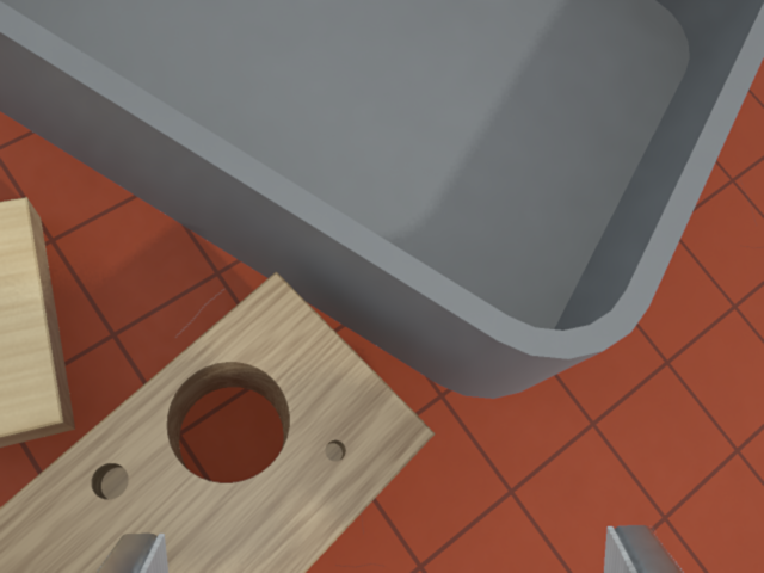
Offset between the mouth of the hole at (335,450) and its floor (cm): 0.7 centimetres
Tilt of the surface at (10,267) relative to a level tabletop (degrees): 0 deg
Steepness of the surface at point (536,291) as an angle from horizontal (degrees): 0 deg
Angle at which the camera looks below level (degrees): 69 deg
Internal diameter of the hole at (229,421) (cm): 2.7 centimetres
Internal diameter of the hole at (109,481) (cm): 0.8 centimetres
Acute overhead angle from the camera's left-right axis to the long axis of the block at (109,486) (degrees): 46 deg
